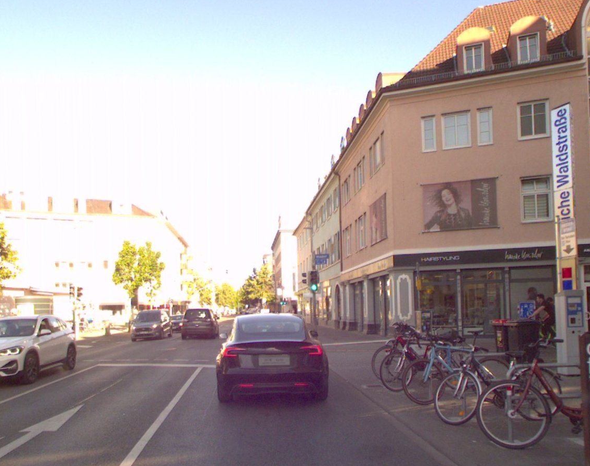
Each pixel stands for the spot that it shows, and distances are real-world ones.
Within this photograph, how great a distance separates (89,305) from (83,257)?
43.9 feet

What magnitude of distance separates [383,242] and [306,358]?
18.3 meters

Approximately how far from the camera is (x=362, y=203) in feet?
96.8

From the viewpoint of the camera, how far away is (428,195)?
76.4ft

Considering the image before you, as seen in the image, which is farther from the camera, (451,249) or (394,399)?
(451,249)

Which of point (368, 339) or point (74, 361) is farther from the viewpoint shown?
point (368, 339)

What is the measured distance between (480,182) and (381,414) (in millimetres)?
17590

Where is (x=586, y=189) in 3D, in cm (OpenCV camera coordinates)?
(1142, -154, 2175)

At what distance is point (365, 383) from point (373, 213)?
700 inches

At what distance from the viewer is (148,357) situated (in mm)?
15741

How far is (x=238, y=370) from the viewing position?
7281mm

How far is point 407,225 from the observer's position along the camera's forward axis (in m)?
23.3

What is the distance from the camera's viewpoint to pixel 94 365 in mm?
13800

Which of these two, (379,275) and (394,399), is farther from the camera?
(379,275)

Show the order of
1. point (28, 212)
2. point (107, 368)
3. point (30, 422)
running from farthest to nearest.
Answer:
point (28, 212), point (107, 368), point (30, 422)

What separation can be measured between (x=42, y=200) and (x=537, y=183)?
70.9m

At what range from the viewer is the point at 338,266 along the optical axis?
36.8 m

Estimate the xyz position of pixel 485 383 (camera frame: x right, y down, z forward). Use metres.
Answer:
(2.13, 1.72, 5.80)

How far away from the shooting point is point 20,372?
33.7 feet

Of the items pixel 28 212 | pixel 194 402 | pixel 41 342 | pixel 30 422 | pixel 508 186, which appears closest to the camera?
pixel 30 422

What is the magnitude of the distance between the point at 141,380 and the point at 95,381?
1.21 m

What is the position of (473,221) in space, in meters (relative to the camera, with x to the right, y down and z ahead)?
(7.48, -0.33, 22.68)

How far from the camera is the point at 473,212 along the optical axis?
74.6ft
